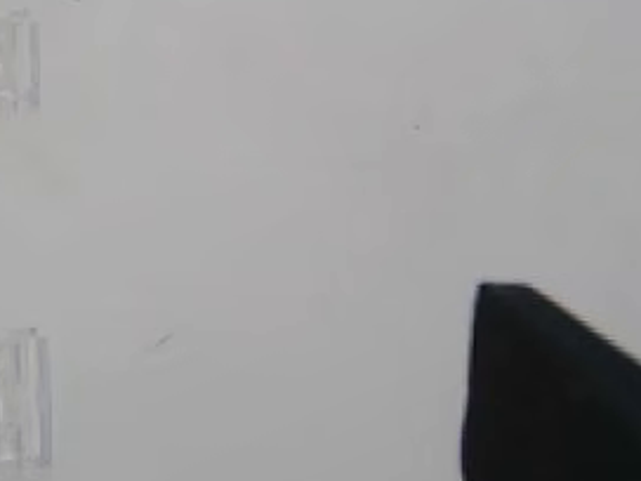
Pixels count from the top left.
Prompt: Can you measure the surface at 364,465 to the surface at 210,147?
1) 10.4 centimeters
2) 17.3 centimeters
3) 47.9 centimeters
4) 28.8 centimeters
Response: 1)

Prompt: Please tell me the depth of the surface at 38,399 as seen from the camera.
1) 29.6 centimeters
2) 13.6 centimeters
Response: 1)

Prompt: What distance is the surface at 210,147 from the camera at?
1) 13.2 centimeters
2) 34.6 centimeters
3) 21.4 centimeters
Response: 2)

